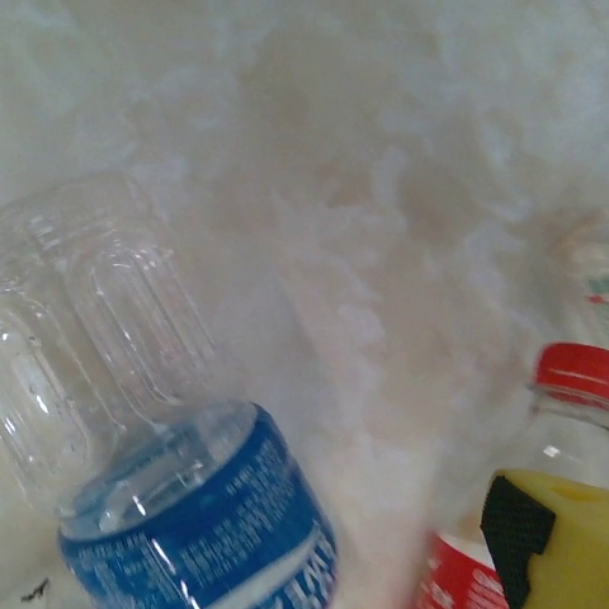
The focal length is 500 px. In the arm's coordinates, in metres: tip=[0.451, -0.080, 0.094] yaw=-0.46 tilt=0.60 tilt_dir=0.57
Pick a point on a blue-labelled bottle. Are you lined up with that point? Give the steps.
Blue-labelled bottle: at (140, 418)
Going straight down, the gripper lands at: (208, 466)
Gap right in the picture ≈ -0.006 m
Gap up in the picture ≈ 0.001 m
Picture right, in the arm's axes = (cos(yaw), sin(yaw)) = (cos(-0.46), sin(-0.46)) = (0.896, -0.444)
Picture up, in the arm's axes = (-sin(yaw), cos(yaw)) = (0.444, 0.896)
Move = gap right × picture right + gap up × picture up = -0.006 × (0.896, -0.444) + 0.001 × (0.444, 0.896) = (-0.005, 0.004) m
New position = tip + move = (0.451, -0.080) + (-0.005, 0.004) = (0.446, -0.076) m
Distance to move = √((-0.005)² + 0.004²) = 0.006 m
Lined up (within 0.02 m)? 0.006 < 0.02, so yes
